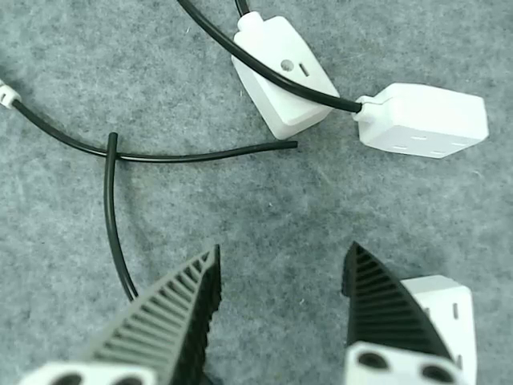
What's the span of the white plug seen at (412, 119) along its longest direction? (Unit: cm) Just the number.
5.1
